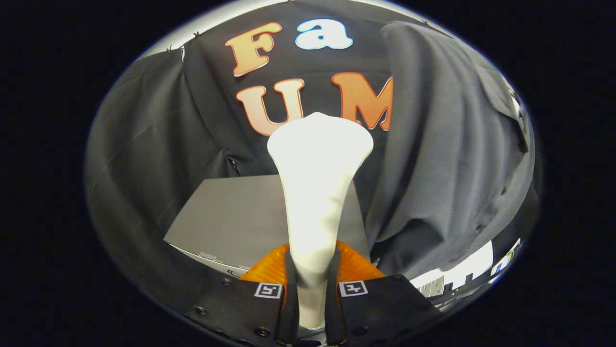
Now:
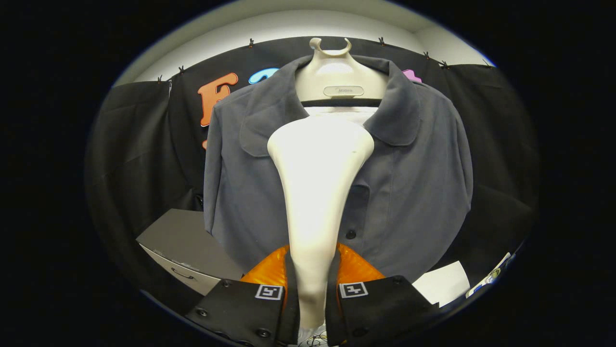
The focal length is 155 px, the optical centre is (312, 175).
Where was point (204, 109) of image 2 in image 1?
[237, 58]
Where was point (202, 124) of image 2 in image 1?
[236, 73]
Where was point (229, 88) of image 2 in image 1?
[271, 36]
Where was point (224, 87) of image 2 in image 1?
[264, 36]
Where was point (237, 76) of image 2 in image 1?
[280, 25]
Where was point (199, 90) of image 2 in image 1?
[227, 43]
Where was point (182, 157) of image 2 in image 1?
[208, 116]
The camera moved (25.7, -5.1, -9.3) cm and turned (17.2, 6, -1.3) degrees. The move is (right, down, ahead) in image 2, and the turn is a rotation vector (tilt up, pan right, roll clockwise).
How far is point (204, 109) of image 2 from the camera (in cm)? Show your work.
Match in image 1: (237, 58)
Lens distortion: too large to triangulate
Estimated depth ~ 71.5 cm
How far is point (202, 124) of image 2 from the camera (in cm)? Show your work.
Match in image 1: (236, 73)
Lens distortion: too large to triangulate
Estimated depth ~ 76.0 cm
